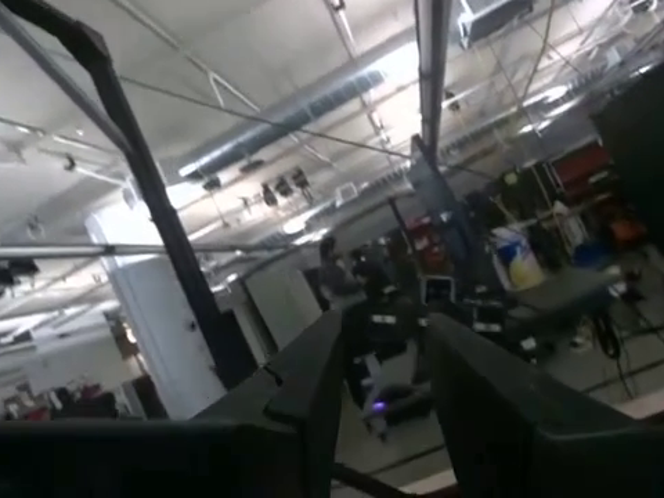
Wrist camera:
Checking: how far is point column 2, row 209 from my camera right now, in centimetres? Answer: 362.2 cm
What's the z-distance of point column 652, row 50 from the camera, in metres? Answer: 4.315 m
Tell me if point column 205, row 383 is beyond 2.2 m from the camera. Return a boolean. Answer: True
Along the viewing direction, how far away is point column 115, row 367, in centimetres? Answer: 481.8 cm
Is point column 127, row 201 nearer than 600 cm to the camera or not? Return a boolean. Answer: True
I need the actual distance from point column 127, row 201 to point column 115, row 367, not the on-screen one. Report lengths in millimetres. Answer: 1846 mm
